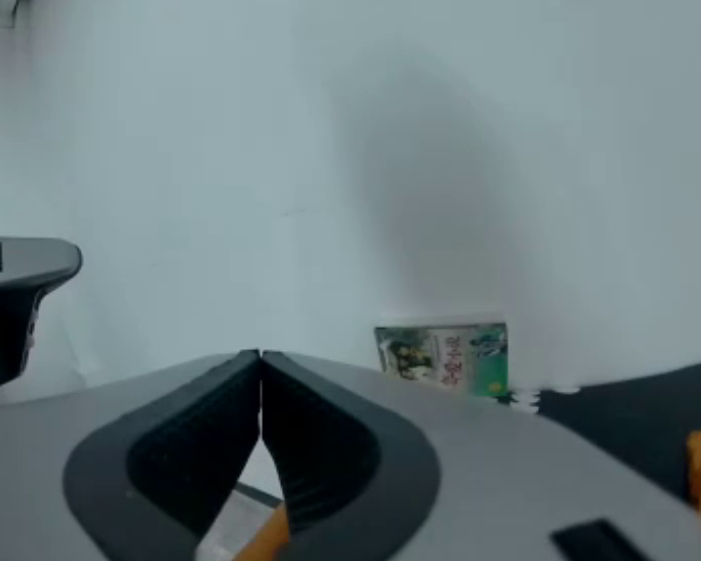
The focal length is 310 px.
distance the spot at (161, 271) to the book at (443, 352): 75.4 cm
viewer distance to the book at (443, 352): 52.2 cm
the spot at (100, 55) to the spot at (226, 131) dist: 70.3 cm
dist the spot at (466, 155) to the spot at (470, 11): 21.8 cm
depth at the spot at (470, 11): 35.1 cm
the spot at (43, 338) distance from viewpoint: 116.7 cm
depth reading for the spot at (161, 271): 78.5 cm
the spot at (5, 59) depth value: 72.4 cm
